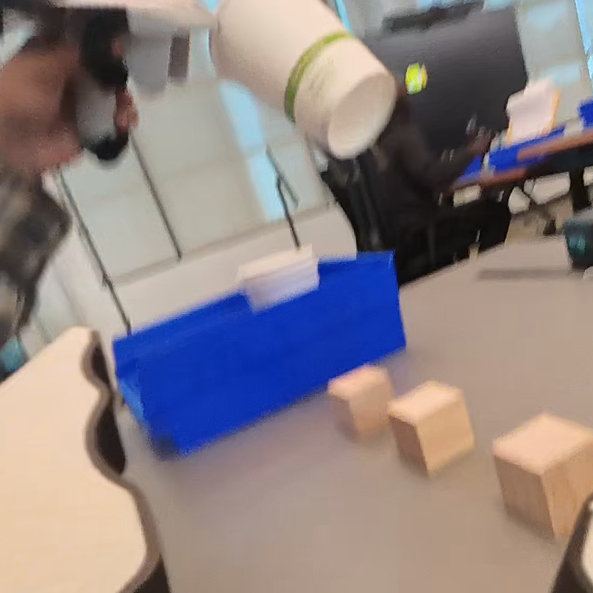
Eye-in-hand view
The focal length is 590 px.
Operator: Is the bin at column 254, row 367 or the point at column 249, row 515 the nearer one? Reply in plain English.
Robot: It's the point at column 249, row 515.
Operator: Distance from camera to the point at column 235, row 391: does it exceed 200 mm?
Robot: Yes
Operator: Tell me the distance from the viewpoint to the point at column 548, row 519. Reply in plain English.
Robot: About 260 mm from the camera.
